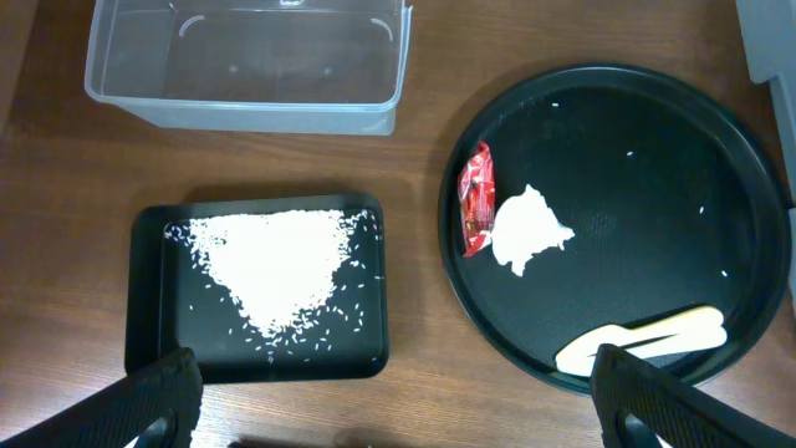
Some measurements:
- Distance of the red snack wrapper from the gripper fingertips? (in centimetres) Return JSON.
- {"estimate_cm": 34.6}
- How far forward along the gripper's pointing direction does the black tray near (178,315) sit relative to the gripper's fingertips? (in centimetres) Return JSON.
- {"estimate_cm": 28.2}
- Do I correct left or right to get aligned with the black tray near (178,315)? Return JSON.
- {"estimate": "left"}
